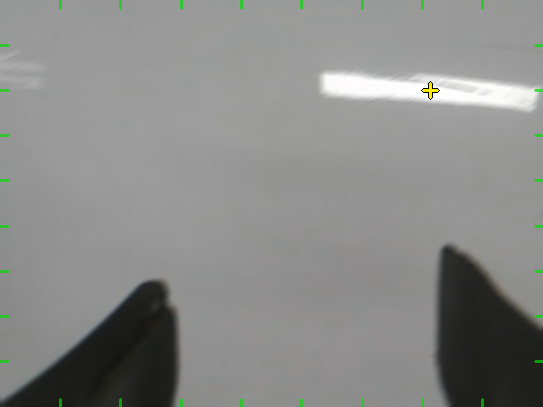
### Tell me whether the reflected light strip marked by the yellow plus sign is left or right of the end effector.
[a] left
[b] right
b

